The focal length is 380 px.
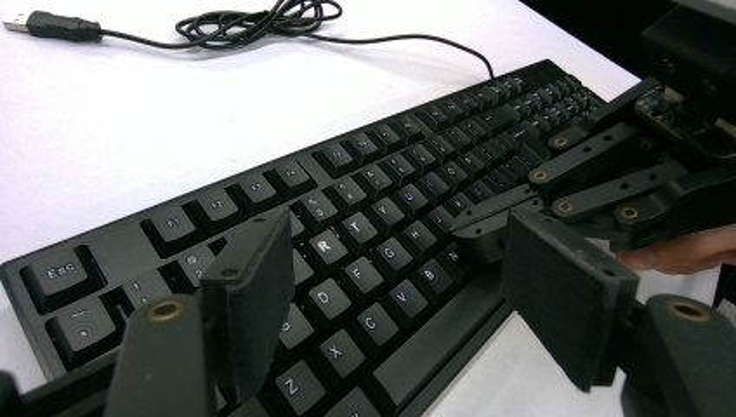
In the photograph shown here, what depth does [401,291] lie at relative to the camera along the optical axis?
0.528 feet

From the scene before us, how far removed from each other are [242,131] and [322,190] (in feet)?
0.239

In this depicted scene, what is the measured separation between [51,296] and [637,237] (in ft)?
0.695

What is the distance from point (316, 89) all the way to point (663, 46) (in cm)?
19.5

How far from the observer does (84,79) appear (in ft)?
0.688

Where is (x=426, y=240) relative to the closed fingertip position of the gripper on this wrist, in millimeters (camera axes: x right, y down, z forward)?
(18, 8, 68)

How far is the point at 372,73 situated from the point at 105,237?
0.732 feet

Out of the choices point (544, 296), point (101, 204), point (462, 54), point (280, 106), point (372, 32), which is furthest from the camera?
point (462, 54)

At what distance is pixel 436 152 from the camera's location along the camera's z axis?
22.5 centimetres

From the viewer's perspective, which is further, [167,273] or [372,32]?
[372,32]

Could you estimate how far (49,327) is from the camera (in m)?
0.119

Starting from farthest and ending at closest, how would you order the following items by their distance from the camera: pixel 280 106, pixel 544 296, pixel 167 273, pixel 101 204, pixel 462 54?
1. pixel 462 54
2. pixel 280 106
3. pixel 101 204
4. pixel 167 273
5. pixel 544 296

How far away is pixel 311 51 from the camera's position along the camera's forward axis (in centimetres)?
29.4

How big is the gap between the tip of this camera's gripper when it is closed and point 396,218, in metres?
0.070

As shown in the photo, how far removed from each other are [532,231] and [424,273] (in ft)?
0.286

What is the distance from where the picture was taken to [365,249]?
172mm

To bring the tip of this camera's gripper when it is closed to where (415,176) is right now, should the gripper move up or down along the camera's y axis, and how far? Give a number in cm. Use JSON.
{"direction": "up", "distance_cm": 2.6}

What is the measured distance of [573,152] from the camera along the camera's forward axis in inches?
7.17

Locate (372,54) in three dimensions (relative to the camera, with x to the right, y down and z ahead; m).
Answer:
(0.004, -0.130, 0.317)

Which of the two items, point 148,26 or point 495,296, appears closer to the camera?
point 495,296

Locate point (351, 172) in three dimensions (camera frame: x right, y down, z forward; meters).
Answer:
(-0.009, -0.019, 0.198)

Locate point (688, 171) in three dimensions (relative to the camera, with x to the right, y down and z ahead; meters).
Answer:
(0.125, -0.015, 0.146)

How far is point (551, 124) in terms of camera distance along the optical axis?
291 mm

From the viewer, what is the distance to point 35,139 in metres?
0.177

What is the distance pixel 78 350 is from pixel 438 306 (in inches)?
5.19

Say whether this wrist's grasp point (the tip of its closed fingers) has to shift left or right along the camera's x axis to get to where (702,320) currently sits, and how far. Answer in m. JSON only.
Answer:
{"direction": "right", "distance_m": 0.044}

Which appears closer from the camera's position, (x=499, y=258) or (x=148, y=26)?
(x=499, y=258)
